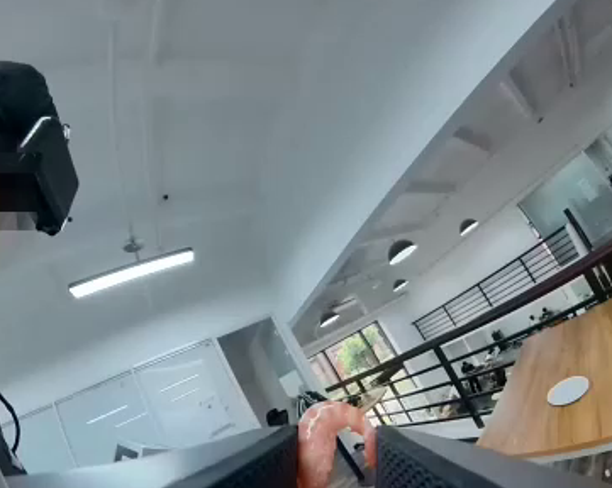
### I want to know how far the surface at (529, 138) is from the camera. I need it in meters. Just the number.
4.39

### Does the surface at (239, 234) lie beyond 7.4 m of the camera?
no

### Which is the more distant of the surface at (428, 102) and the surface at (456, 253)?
surface at (456, 253)

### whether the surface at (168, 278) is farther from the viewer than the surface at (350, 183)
yes

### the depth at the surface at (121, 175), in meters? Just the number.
2.26

